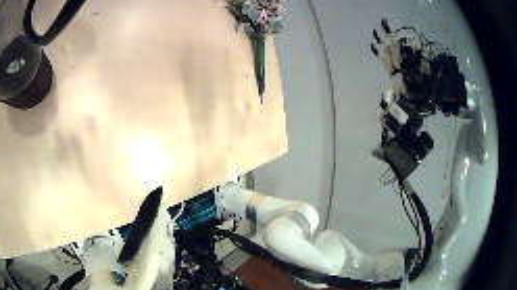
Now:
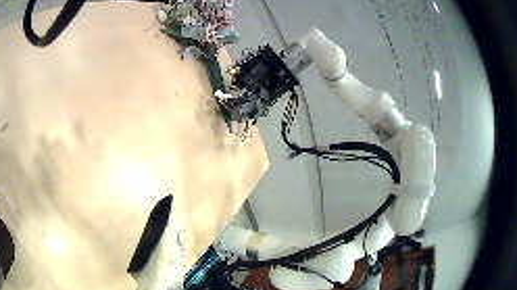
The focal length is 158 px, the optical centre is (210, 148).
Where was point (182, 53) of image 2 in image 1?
[237, 27]
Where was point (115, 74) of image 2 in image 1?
[187, 18]
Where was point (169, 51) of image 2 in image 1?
[227, 24]
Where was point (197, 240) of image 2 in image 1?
[203, 173]
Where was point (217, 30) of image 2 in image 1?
[269, 17]
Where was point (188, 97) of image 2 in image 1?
[234, 57]
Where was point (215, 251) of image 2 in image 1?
[214, 202]
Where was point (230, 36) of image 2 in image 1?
[278, 25]
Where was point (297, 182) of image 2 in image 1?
[306, 191]
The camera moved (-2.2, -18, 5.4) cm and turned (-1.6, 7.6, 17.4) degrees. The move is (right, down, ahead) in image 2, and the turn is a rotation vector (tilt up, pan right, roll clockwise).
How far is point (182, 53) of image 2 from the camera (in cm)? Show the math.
Match in image 1: (237, 27)
Lens distortion: too large to triangulate
Depth ≈ 42.6 cm
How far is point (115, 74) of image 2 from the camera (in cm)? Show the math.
Match in image 1: (187, 18)
Lens distortion: too large to triangulate
Depth ≈ 28.9 cm
